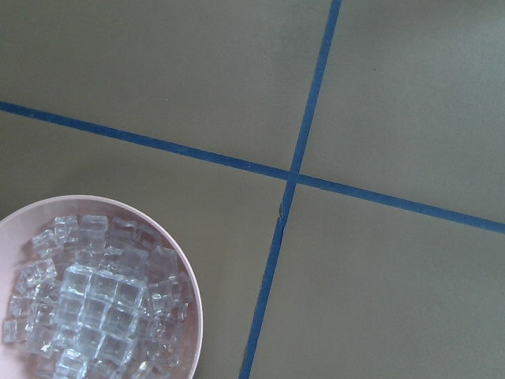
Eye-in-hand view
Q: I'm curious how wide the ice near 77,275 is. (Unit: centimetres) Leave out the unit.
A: 2.3
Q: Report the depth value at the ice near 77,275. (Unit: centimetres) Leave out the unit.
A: 32.6
